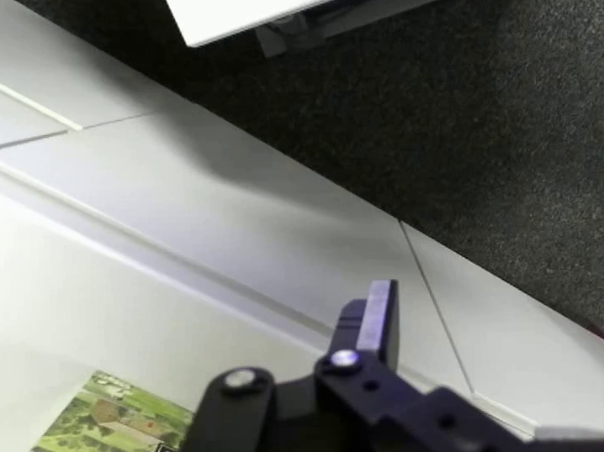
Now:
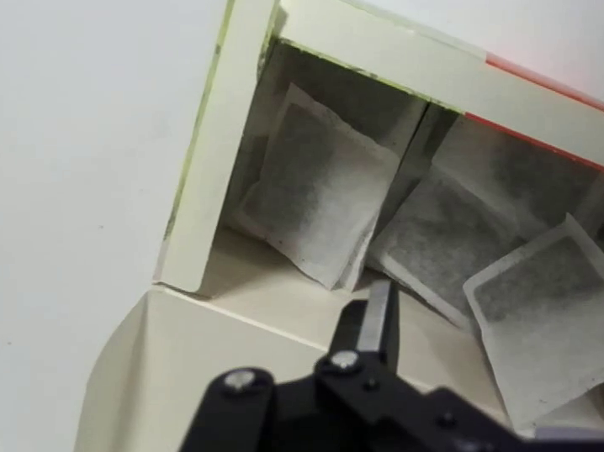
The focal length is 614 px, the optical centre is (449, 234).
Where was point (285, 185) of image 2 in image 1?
out of view
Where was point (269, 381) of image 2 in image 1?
on the gripper
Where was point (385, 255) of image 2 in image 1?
out of view
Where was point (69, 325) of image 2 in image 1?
out of view
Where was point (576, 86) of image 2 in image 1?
out of view
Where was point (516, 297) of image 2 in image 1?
out of view
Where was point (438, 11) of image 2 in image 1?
[181, 401]
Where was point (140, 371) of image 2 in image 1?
out of view
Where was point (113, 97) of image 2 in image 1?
out of view
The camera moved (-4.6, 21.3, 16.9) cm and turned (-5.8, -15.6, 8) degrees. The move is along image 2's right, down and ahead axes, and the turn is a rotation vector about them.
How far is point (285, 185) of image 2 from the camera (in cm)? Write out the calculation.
Match in image 1: out of view, so can't triangulate
Depth by eye ≈ 28.1 cm
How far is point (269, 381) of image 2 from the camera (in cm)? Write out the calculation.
Match in image 1: it moves with the camera, so can't triangulate
Depth by eye ≈ 10.9 cm
